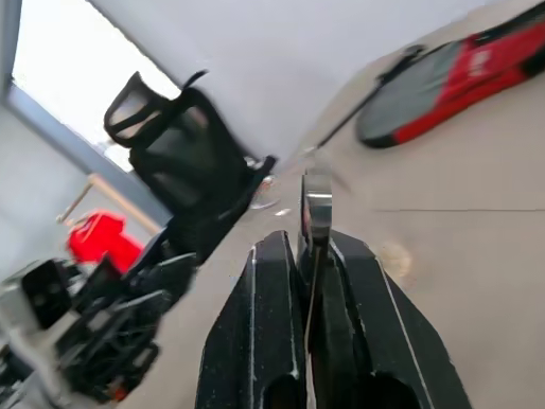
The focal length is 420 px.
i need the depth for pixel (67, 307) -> 30.4 centimetres
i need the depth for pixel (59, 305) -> 30.0 centimetres
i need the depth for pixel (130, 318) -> 28.9 centimetres
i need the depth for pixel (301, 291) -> 7.5 centimetres
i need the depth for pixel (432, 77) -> 48.2 centimetres
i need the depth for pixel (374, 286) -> 7.1 centimetres
